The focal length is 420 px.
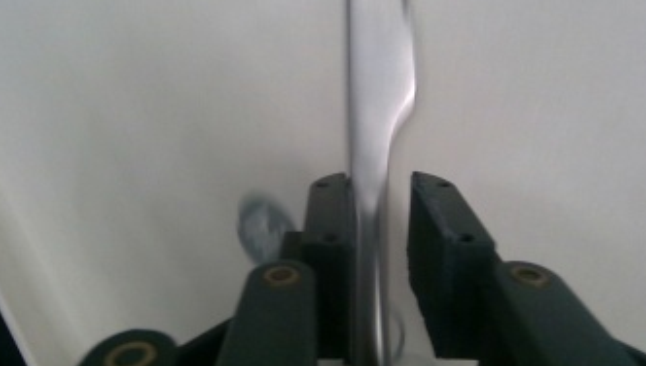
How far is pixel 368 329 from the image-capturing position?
11.9 centimetres

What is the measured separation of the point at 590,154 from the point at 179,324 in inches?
5.56

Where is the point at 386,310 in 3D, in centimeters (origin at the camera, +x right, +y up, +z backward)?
(1.8, -3.6, -11.9)

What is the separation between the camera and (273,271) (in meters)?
0.067

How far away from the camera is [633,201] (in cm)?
12.1

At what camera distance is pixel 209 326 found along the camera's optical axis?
0.462ft

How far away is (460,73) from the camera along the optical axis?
0.132 meters

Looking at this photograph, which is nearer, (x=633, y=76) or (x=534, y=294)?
(x=534, y=294)

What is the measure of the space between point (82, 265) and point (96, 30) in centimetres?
8.4

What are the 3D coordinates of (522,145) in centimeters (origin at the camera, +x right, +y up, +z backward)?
(6.1, 1.2, -12.7)

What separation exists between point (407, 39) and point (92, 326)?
0.470 ft

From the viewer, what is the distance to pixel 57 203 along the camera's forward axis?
6.01 inches

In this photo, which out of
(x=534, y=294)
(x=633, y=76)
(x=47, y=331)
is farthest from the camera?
(x=47, y=331)

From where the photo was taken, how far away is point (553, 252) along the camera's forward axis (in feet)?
0.407

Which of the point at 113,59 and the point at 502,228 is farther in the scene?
the point at 113,59

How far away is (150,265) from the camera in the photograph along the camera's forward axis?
14.6cm

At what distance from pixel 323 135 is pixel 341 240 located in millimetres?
72

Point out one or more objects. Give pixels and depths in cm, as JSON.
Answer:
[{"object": "knife", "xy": [378, 98], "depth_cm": 13.6}]
